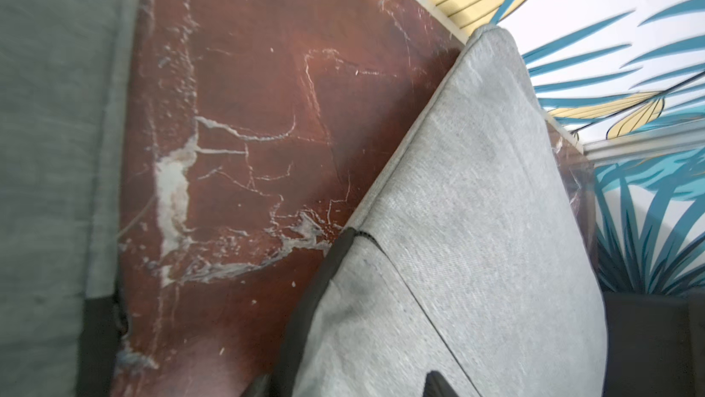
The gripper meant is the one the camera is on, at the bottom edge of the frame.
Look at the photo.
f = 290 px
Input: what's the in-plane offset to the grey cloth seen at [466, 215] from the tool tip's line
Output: 70 millimetres right / 15 millimetres up
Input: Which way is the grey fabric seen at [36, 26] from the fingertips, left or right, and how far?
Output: 77 millimetres left
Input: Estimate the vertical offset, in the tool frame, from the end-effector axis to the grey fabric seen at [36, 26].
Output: 96 millimetres up
